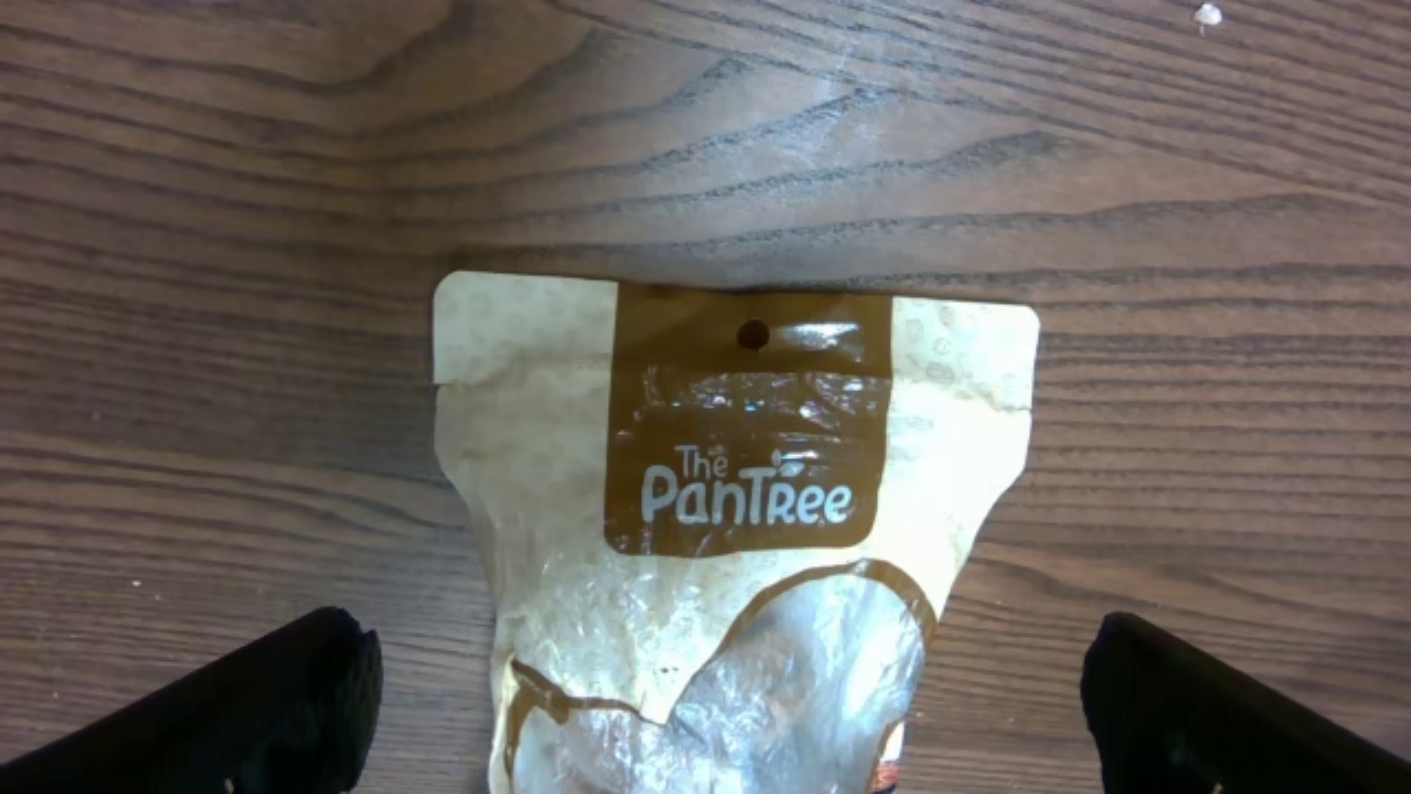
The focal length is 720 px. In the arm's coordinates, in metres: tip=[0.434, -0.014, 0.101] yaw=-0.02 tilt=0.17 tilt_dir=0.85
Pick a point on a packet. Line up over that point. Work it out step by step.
Packet: at (733, 459)
Where the gripper would land: (668, 431)
Offset right in the picture ~ 0.015 m
Offset up in the picture ~ -0.007 m
Picture right, in the arm's axes = (cos(yaw), sin(yaw)) = (cos(-0.02), sin(-0.02)) = (1.000, -0.020)
Picture up, in the arm's axes = (-sin(yaw), cos(yaw)) = (0.020, 1.000)
Move = offset right * picture right + offset up * picture up = 0.015 * (1.000, -0.020) + (-0.007) * (0.020, 1.000) = (0.015, -0.007) m
Target = tip + move = (0.434, -0.014) + (0.015, -0.007) = (0.449, -0.021) m
Distance to move = sqrt(0.015**2 + (-0.007)**2) = 0.017 m
Lined up to begin with (within 0.02 m)? 0.017 < 0.02, so yes
